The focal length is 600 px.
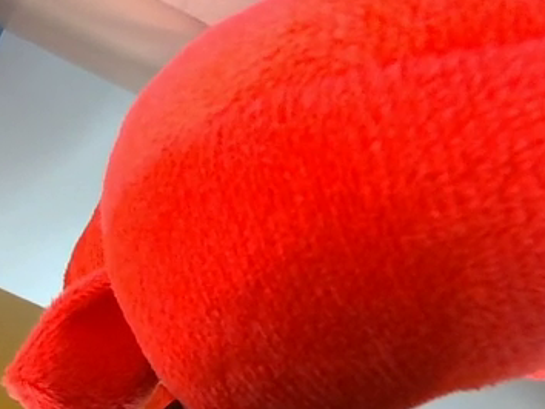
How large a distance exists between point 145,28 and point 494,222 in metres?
0.12

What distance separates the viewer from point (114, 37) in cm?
18.6

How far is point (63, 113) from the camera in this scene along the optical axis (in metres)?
0.36

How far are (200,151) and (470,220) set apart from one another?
0.099 ft

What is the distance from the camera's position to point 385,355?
0.228 ft

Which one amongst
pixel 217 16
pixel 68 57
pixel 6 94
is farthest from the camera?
pixel 6 94

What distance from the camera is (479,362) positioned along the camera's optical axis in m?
0.07

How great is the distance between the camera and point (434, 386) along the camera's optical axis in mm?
73

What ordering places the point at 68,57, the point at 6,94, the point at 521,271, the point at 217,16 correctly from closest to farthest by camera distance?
the point at 521,271, the point at 217,16, the point at 68,57, the point at 6,94

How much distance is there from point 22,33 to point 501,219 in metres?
0.27

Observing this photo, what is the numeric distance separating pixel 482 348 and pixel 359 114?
3.1cm

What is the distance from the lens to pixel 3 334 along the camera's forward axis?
0.25 metres

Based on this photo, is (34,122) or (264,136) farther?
(34,122)

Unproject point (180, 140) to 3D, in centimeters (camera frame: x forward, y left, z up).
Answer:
(6.9, 1.0, 0.7)

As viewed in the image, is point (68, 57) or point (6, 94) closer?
point (68, 57)

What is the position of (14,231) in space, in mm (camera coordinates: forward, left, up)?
(400, 172, -18)

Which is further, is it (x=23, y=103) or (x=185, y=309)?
(x=23, y=103)

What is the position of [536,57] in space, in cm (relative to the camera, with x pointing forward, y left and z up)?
(5.9, -2.5, 1.4)

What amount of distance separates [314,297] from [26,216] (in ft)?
1.22

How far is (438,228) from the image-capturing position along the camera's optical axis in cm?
6.4

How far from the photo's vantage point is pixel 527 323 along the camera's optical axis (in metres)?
0.07

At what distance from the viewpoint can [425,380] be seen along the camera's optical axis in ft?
0.24
